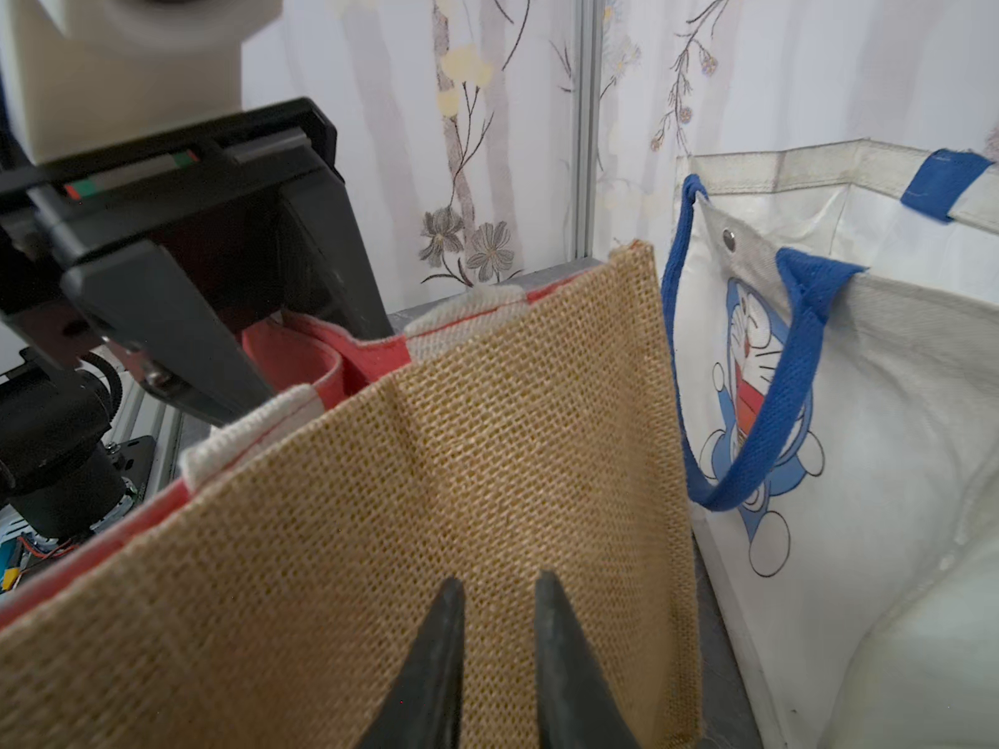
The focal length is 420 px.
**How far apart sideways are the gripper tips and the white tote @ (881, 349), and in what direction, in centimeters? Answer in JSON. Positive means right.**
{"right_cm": 14.6}

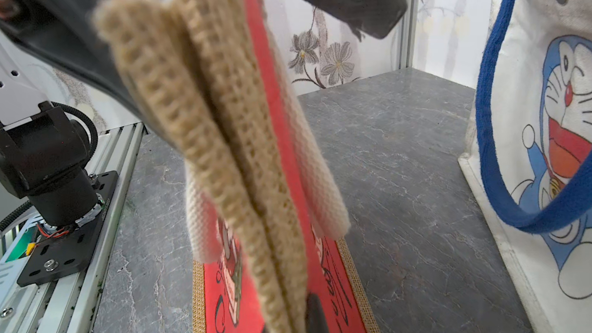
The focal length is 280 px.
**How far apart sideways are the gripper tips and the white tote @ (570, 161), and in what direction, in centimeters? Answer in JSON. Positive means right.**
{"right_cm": 20.2}

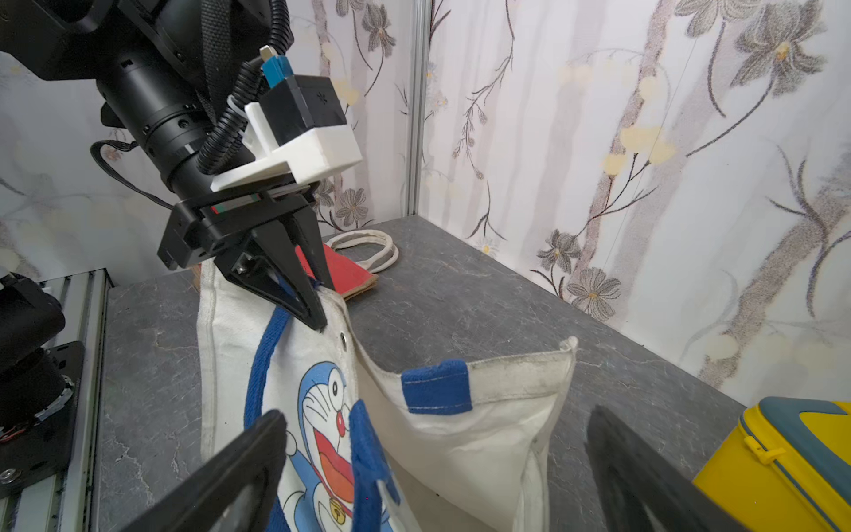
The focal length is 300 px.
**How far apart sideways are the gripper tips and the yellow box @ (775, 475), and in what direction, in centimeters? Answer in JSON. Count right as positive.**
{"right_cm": 27.8}

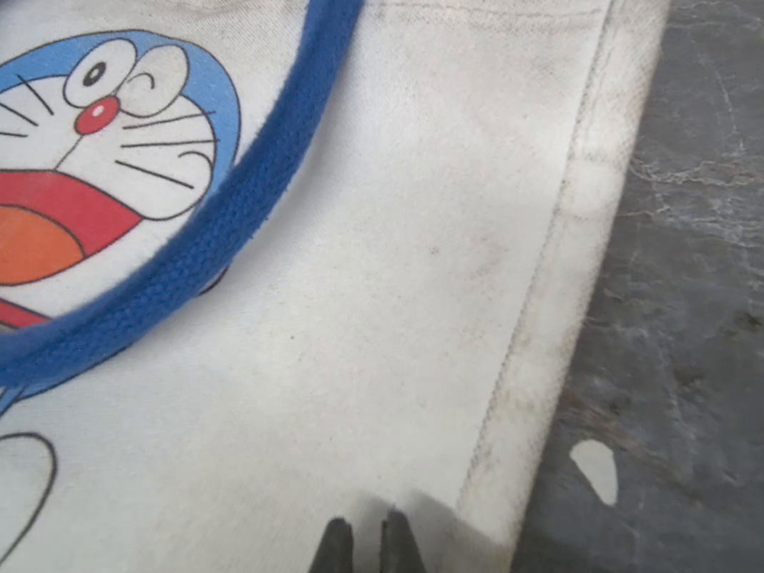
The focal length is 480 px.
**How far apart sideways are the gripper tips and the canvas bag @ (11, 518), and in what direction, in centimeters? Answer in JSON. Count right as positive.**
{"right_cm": -7.7}

